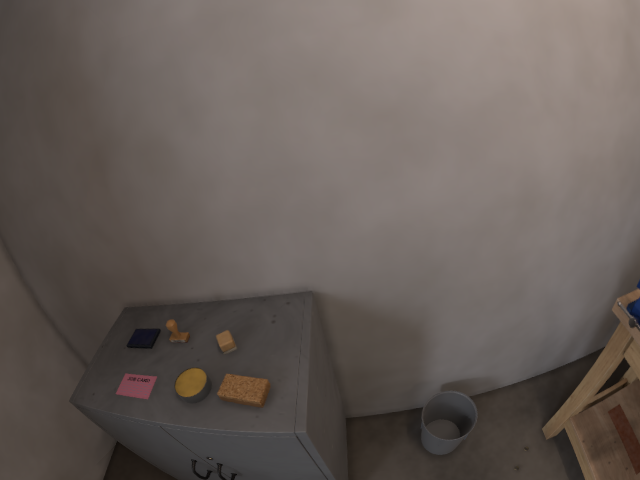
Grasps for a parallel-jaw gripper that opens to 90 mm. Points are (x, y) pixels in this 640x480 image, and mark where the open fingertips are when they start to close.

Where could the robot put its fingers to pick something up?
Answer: [[218, 349], [237, 340]]

